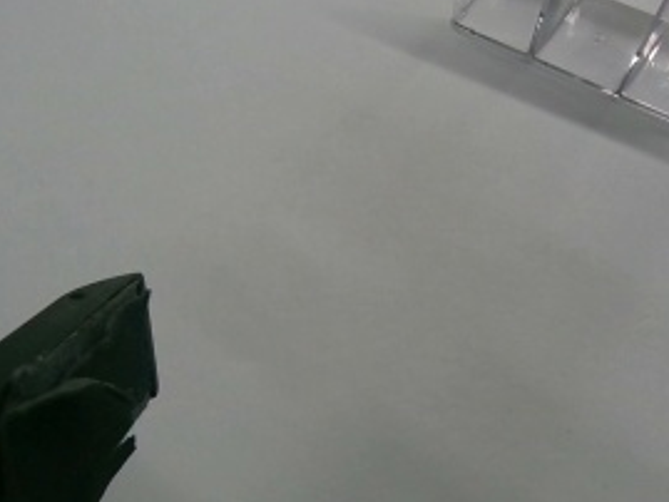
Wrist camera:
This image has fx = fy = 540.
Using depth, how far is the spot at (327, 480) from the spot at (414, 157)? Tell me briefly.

Estimated: 12.8 cm.

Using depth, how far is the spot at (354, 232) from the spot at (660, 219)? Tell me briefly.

Estimated: 11.6 cm.

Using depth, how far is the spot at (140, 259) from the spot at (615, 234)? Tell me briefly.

Estimated: 17.9 cm.

